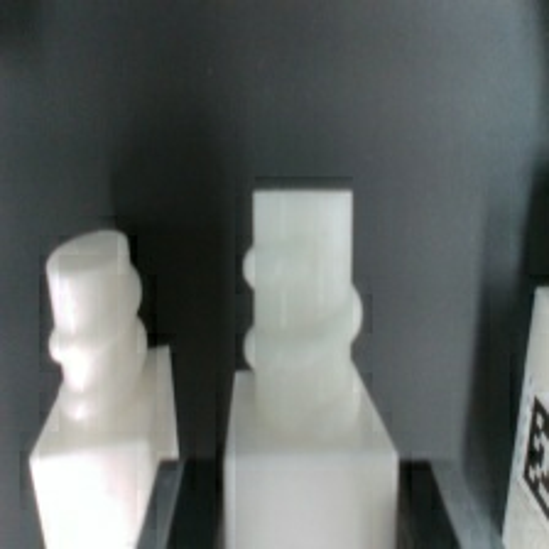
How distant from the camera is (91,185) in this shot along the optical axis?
0.117 m

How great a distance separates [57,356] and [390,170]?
3.95 inches

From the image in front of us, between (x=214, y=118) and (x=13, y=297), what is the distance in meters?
0.071

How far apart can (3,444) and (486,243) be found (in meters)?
0.168

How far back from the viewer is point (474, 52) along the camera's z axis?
4.63 inches

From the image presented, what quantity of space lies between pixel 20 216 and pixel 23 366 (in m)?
0.029

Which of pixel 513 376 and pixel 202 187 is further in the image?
pixel 513 376

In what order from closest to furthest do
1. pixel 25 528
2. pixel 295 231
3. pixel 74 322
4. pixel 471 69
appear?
1. pixel 295 231
2. pixel 74 322
3. pixel 471 69
4. pixel 25 528

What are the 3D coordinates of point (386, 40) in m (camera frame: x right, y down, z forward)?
(0.032, -0.038, 0.115)

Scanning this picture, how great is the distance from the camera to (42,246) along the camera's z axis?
0.391ft

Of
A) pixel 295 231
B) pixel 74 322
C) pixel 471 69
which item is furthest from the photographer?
pixel 471 69

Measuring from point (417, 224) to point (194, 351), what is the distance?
78 mm

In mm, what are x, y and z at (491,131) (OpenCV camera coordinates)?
(67, -25, 123)

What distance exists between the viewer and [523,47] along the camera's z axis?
11.8 centimetres

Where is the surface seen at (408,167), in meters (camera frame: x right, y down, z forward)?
(0.041, -0.018, 0.123)

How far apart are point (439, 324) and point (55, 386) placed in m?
0.131

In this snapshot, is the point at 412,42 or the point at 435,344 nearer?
the point at 412,42

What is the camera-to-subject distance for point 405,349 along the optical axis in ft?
0.447

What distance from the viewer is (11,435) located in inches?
5.16

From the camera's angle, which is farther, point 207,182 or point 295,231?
point 207,182

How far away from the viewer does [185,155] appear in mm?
117

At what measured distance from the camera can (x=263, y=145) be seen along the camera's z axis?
118 mm

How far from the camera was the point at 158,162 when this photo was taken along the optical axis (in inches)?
4.61
